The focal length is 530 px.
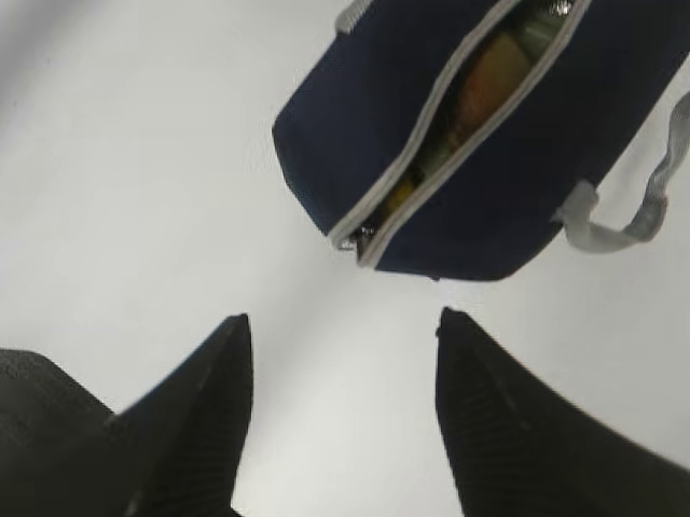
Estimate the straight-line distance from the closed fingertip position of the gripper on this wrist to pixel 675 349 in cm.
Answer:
31.0

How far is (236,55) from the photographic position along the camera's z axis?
0.462m

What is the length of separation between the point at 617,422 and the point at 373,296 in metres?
0.186

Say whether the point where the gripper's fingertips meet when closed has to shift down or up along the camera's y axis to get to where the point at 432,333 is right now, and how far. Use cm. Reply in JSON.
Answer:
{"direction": "down", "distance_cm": 4.9}

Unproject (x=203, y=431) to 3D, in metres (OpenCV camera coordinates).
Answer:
(-0.023, 0.030, 0.083)

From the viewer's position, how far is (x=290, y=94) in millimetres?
451

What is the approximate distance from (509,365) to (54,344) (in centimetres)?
46.0

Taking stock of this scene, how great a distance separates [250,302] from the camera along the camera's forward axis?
435 millimetres

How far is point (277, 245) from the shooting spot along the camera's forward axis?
1.435 ft

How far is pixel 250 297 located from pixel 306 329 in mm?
54

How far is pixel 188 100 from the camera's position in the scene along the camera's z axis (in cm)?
46.3

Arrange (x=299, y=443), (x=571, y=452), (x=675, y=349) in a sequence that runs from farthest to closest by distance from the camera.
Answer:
(x=299, y=443) > (x=675, y=349) > (x=571, y=452)

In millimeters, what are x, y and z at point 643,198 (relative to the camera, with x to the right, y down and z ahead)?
(223, -30, 403)

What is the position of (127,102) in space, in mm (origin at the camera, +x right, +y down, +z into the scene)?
(-194, -120, 470)

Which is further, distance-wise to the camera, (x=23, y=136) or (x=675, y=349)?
(x=23, y=136)

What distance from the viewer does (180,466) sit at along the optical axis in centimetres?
7.2

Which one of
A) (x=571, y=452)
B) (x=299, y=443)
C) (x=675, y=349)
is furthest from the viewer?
(x=299, y=443)

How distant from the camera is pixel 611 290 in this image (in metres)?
0.399

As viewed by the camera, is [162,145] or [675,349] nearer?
[675,349]

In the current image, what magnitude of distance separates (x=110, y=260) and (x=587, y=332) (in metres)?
0.390

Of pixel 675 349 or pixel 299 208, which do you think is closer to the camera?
pixel 675 349

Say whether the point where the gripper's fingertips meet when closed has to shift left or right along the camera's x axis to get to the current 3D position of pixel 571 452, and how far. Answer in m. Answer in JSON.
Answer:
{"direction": "right", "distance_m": 0.030}

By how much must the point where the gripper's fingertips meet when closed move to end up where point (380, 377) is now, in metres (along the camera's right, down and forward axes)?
(0.027, 0.084, 0.294)

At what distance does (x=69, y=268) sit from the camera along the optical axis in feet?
1.508

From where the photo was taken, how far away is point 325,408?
41.8cm

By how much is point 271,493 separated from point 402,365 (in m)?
0.144

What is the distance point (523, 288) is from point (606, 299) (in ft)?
0.196
